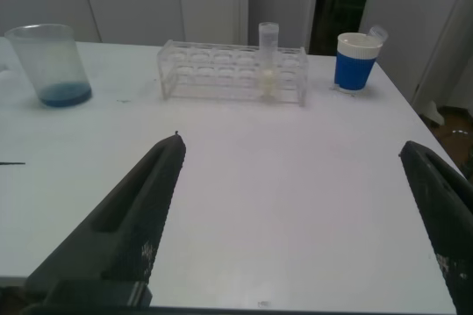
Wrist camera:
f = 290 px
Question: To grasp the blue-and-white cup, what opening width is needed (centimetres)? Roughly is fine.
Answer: 7

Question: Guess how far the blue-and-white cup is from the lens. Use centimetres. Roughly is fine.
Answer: 51

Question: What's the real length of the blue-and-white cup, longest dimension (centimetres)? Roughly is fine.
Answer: 10

